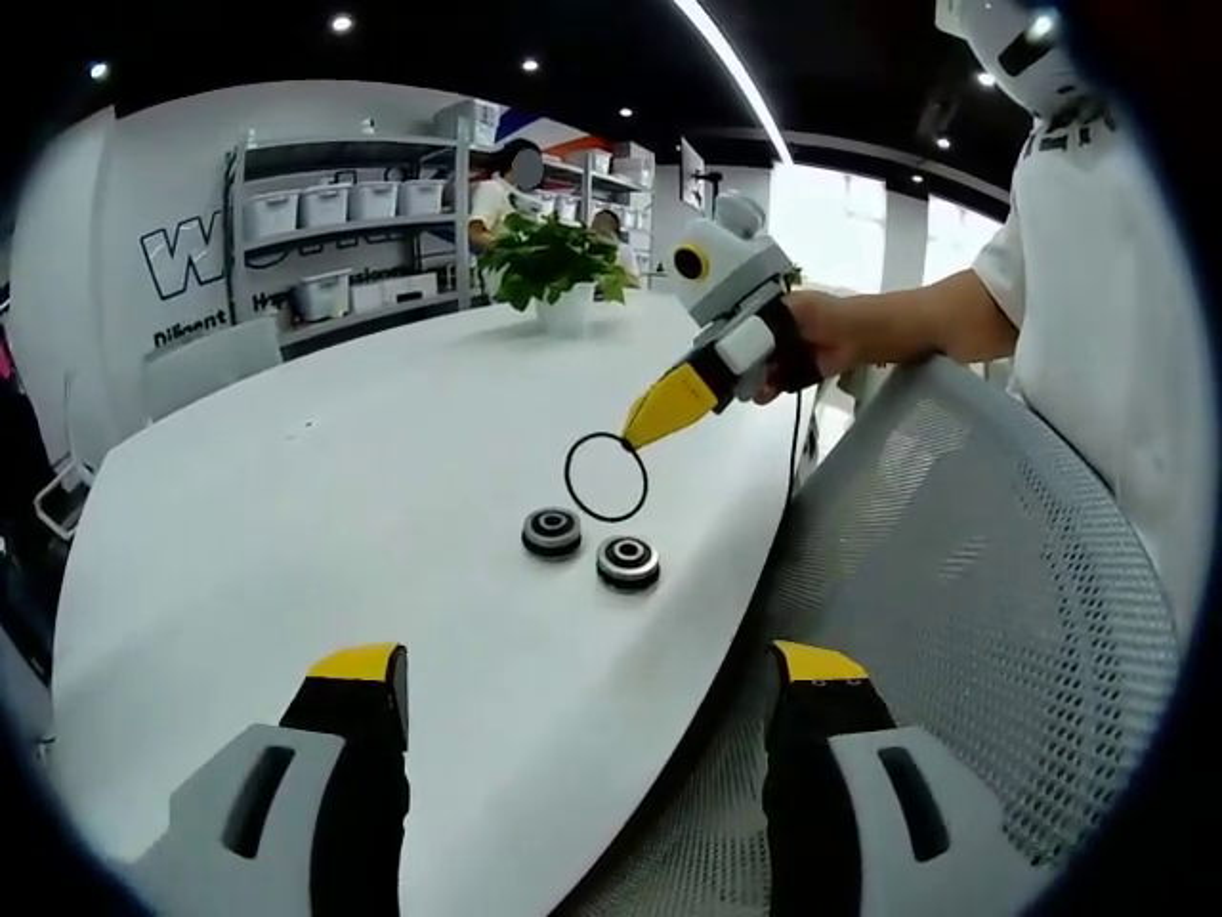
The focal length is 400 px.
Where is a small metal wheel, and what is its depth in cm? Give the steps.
Position in the image: (548, 530)
Endpoints: (522, 533), (579, 533)
Apparent size = 579 - 522 = 57 px
Physical size ≈ 4.0 cm
Distance from the camera = focal length · physical size / apparent size = 400 · 4.0 / 57 = 28.1 cm
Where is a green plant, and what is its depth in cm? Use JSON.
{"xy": [548, 256], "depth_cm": 82.3}
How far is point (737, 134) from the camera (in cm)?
354.9
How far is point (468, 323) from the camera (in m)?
1.079
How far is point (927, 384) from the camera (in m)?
0.231
